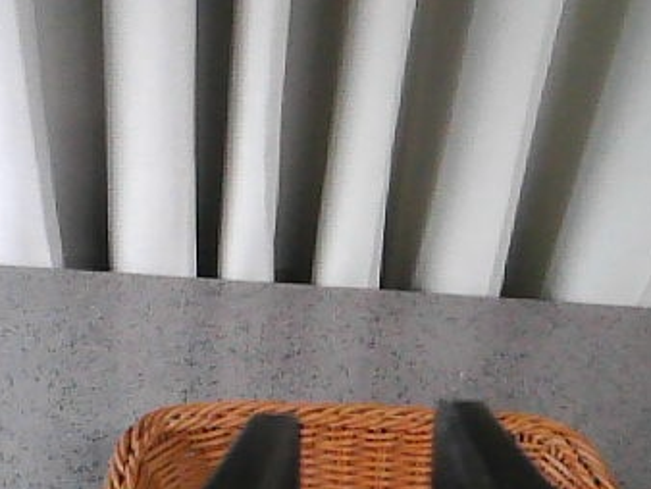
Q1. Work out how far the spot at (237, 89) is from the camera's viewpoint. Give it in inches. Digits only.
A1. 24.8

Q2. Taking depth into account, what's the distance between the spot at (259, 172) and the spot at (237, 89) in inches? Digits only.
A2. 2.4

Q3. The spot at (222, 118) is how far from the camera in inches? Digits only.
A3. 26.1

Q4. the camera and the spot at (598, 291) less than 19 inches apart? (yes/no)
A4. no

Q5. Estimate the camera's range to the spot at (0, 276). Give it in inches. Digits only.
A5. 27.0

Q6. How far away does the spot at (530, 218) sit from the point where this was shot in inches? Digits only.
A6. 28.1

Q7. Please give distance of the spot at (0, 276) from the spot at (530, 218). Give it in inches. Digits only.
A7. 15.3

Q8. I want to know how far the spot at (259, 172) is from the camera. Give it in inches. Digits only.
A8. 26.0

